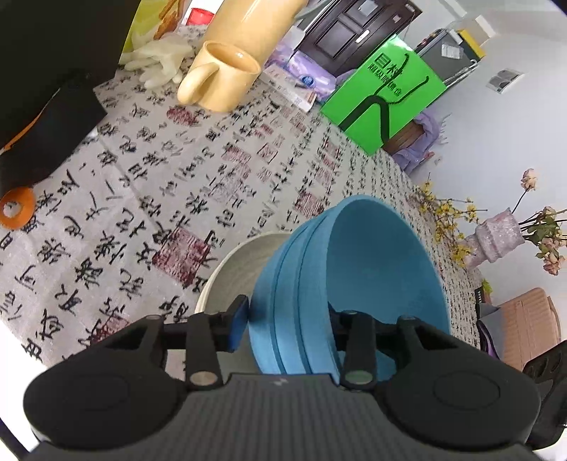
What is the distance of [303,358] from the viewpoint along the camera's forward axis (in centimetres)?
9.8

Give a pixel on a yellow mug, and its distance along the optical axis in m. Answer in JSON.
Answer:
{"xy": [220, 82], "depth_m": 0.302}

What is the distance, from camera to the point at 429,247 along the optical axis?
23.01 inches

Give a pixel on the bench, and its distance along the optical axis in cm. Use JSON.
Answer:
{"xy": [177, 177], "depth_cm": 25.5}

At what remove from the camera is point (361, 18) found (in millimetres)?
3254

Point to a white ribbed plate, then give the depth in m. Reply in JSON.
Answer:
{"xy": [237, 273], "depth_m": 0.197}

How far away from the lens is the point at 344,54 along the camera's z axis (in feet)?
12.38

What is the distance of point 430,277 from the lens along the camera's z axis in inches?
7.53

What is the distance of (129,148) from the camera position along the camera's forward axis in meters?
0.23

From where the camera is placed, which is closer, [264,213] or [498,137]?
[264,213]

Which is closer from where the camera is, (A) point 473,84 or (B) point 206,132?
(B) point 206,132

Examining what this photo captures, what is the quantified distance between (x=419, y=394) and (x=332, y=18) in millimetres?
5085

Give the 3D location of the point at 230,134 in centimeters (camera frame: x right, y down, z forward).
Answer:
(-7.1, -13.8, 33.8)

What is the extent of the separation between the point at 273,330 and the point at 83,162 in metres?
0.23

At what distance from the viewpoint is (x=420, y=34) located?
9.848 ft

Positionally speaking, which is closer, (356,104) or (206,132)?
(206,132)

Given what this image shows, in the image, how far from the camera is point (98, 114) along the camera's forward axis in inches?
8.42

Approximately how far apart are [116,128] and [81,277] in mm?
170

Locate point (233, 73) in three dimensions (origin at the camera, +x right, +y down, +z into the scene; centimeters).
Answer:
(-6.4, -21.1, 29.5)

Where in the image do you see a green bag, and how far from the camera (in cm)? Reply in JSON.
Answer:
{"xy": [386, 96], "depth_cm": 51.4}

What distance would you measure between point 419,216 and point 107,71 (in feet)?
2.42
